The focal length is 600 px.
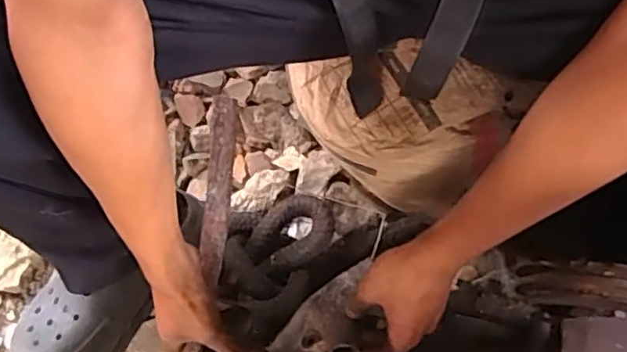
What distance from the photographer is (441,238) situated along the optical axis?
1.538 ft

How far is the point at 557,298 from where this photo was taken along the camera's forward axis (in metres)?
0.540

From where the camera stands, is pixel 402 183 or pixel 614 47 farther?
pixel 402 183

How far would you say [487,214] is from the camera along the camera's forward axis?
428 millimetres

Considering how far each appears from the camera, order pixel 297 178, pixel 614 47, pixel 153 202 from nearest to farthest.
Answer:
pixel 614 47
pixel 153 202
pixel 297 178

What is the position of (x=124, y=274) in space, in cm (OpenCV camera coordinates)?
(-19.9, 10.3, 62.0)

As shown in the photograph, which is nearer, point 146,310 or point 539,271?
point 539,271

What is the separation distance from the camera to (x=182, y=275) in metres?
0.517

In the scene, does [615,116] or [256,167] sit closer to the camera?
[615,116]

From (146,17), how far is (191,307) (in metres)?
0.268

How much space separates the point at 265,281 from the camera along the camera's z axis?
0.690 m

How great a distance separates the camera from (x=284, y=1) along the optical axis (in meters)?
0.400

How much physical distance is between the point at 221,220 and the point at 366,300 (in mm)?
154

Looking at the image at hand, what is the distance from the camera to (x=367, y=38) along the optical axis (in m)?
0.431

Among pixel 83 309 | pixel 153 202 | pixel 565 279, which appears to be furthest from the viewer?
pixel 83 309

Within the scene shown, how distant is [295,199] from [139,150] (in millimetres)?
321

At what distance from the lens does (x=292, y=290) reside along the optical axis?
681 millimetres

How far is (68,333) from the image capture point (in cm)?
60.0

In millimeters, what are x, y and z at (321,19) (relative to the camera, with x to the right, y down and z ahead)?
(4, -107, 408)

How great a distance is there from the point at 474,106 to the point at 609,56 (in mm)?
220

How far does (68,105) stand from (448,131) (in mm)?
343

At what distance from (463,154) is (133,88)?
0.324 metres

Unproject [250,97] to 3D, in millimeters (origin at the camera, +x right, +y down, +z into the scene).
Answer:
(-83, -103, 777)
